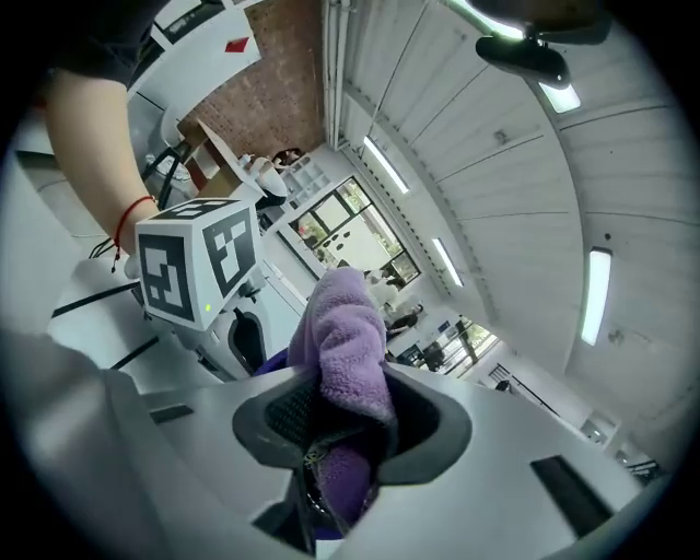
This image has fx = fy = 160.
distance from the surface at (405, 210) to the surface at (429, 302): 9 ft
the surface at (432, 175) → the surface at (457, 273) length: 6 ft
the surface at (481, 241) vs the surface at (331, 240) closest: the surface at (481, 241)
